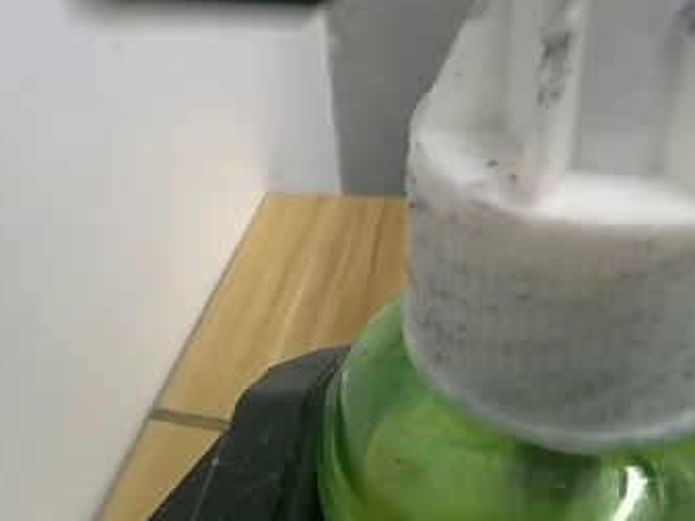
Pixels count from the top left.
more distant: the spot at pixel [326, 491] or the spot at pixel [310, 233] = spot at pixel [310, 233]
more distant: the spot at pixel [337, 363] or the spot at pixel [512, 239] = spot at pixel [337, 363]
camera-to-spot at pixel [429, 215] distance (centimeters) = 5.6
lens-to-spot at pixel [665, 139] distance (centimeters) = 5.1
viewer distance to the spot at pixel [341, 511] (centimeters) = 6.3
